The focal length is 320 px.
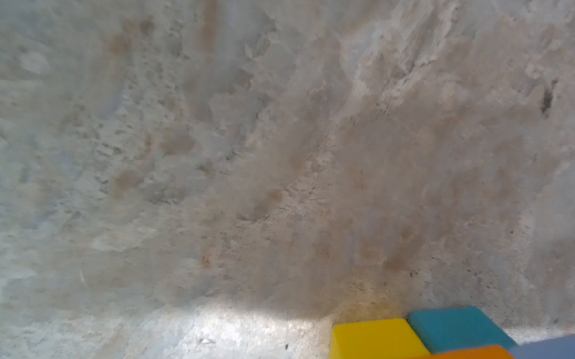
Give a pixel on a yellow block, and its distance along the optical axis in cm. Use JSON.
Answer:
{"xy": [370, 344], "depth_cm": 10.1}

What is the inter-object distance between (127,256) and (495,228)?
12.6 centimetres

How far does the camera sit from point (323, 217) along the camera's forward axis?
10.2cm

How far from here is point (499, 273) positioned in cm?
11.7

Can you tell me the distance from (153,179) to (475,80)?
0.330 ft

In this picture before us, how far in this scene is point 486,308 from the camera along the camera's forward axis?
0.393 ft

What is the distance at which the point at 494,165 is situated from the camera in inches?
4.19

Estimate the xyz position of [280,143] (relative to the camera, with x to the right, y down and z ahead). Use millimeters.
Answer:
(-2, -9, 96)

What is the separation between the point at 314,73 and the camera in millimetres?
93

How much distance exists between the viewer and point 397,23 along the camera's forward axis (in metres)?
0.093

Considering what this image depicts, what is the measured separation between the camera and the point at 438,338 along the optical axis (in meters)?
0.102

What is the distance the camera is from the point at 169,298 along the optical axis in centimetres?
10.2

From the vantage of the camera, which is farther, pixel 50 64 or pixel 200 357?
pixel 200 357

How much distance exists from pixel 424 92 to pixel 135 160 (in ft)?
0.281

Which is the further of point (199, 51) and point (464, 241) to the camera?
point (464, 241)

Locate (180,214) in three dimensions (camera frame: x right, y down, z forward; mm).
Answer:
(-31, 10, 97)

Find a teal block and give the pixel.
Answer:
[460, 329]

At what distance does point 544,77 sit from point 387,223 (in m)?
0.068
